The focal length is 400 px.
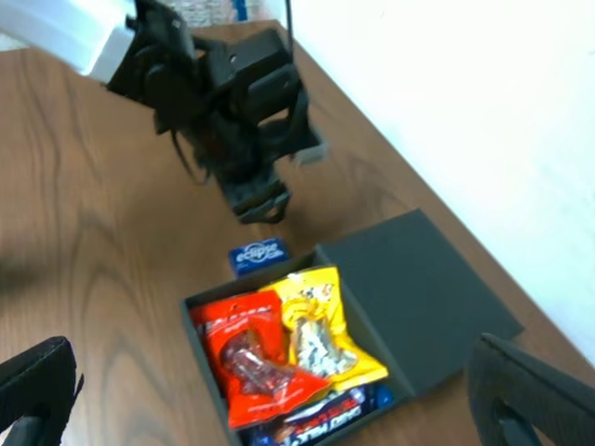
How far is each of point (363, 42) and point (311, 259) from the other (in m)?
0.542

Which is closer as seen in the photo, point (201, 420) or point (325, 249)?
point (201, 420)

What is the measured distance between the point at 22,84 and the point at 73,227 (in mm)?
378

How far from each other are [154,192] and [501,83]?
1.823 ft

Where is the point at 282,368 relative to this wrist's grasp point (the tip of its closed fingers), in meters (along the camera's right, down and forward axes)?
(-0.009, 0.117, 0.323)

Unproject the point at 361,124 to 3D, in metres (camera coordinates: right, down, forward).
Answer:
(0.127, -0.199, 0.825)

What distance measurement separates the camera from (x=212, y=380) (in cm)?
39.6

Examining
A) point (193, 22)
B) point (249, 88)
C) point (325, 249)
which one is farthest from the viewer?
point (193, 22)

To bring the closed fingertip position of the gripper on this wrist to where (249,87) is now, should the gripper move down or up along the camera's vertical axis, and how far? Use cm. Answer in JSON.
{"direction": "up", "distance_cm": 15.5}

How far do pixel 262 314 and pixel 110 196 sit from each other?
318 mm

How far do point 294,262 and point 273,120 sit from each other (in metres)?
0.179

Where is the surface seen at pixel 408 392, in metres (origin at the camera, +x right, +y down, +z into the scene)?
(0.115, 0.176, 0.429)

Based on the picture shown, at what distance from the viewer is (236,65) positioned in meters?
0.344

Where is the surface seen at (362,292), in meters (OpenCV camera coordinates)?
(0.076, 0.083, 0.488)

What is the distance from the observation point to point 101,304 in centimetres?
50.1

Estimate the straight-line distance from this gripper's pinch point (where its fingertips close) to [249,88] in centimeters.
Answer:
30.4

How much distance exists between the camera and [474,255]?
0.667 meters

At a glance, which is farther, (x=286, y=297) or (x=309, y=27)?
(x=309, y=27)

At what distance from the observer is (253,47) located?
1.140ft

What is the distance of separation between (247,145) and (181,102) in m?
0.099

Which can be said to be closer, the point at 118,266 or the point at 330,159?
the point at 118,266

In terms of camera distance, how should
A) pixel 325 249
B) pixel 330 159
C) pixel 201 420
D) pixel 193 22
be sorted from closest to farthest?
pixel 201 420 < pixel 325 249 < pixel 330 159 < pixel 193 22

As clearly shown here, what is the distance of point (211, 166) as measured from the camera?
41.1 centimetres

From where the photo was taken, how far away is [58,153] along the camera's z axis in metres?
0.641

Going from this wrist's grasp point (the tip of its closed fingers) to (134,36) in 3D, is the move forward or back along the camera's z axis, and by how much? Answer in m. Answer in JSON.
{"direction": "forward", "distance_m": 0.181}

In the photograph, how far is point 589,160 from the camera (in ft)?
1.805

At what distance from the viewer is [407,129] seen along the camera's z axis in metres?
0.804
